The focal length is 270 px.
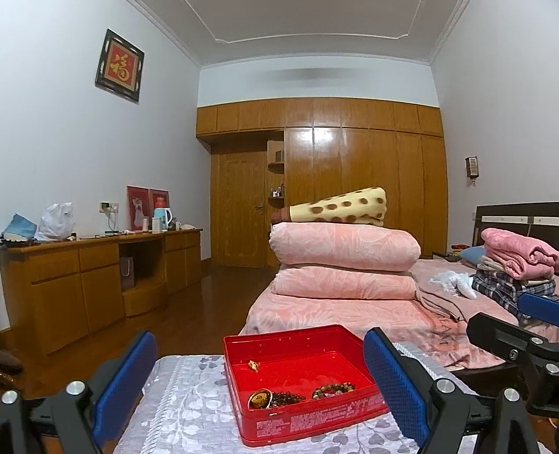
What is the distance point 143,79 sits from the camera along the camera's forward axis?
7.816 ft

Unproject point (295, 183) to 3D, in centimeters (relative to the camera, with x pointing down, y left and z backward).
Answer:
(-57.2, -21.8, -350.4)

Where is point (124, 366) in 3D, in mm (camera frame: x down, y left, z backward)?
(49, 56, -76)

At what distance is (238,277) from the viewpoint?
3.366m

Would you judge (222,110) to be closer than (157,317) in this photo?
No

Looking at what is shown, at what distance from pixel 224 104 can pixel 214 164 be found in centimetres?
102.5

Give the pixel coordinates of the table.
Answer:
(189, 438)

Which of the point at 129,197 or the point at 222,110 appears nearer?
the point at 129,197

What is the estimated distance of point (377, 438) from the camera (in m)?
0.264

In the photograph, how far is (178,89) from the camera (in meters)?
3.112

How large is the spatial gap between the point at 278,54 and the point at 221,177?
2184 millimetres

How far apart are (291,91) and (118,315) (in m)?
3.487

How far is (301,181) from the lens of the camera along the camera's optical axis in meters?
3.493

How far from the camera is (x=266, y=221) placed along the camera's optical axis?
400.6 centimetres

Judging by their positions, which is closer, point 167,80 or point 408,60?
point 167,80

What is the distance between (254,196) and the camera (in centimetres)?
405.7

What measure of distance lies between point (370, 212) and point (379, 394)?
91.7cm

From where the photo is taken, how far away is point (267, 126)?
11.660 feet
